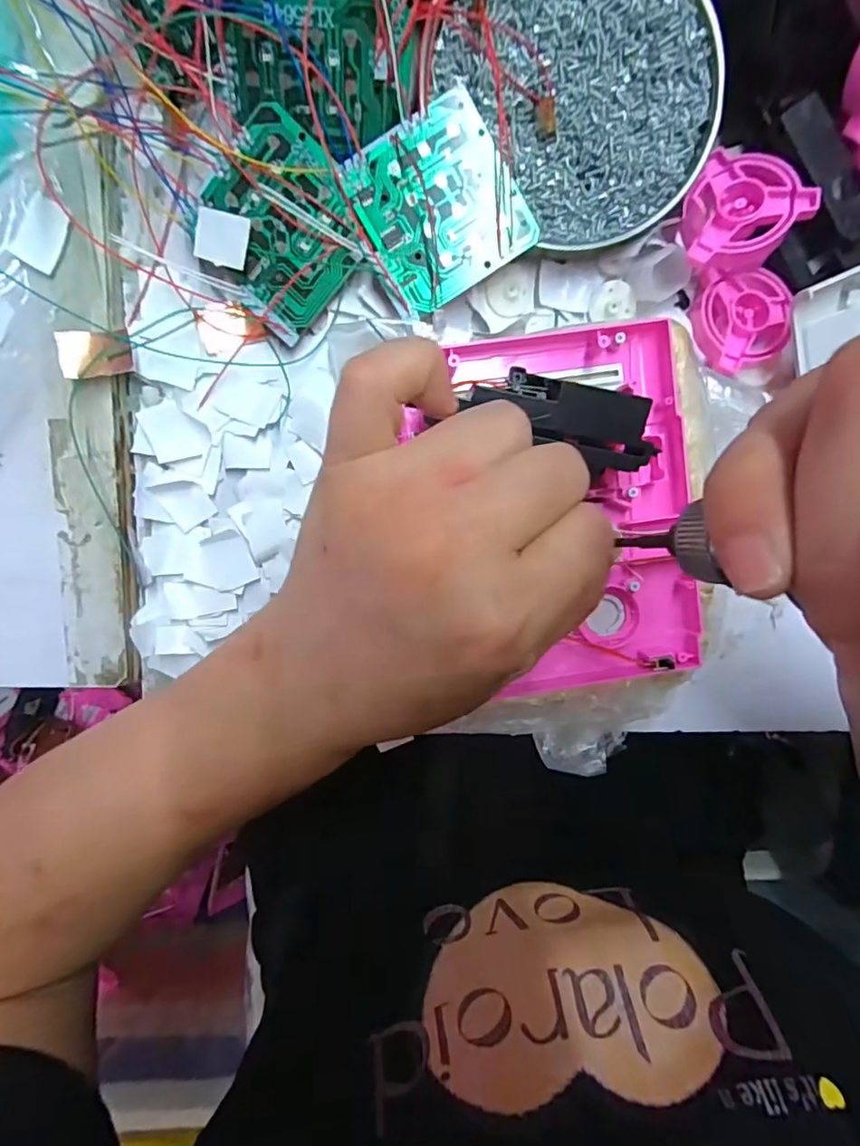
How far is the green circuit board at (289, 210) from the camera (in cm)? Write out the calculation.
Edge pixels: (221, 164), (345, 282)
True size ≈ 7.8 cm
Apparent size = sqrt((345 - 221)^2 + (282 - 164)^2) = 171 px
Focal length ≈ 540 px
Depth = focal length * true size / apparent size = 540 * 7.8 / 171 = 24.6 cm
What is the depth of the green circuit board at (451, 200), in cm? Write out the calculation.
Edge pixels: (395, 126), (482, 281)
True size ≈ 8.1 cm
Apparent size = sqrt((482 - 395)^2 + (281 - 126)^2) = 178 px
Depth = focal length * true size / apparent size = 540 * 8.1 / 178 = 24.6 cm
